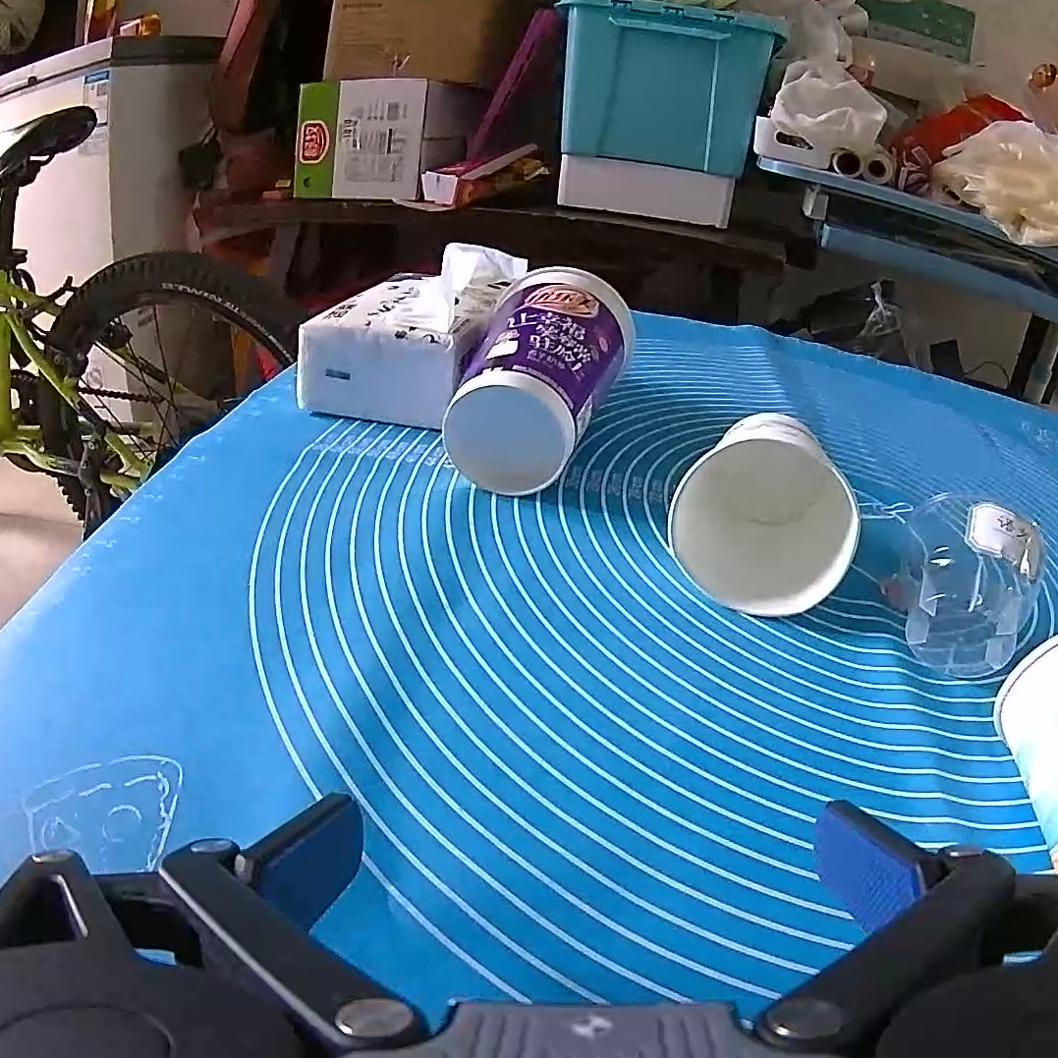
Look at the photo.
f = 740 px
Give me the width of the white paper cup at (764, 519), please. I need it in mm. Digits only.
=> 65
Need depth of the purple cup at (537, 377) from the camera. I need it in mm. Digits only.
=> 277
Hey, which is nearer the camera, the tissue pack or the white paper cup at (764, 519)?
=> white paper cup
What distance separates the blue mat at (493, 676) from the camera, in mm? Digits only.
=> 220
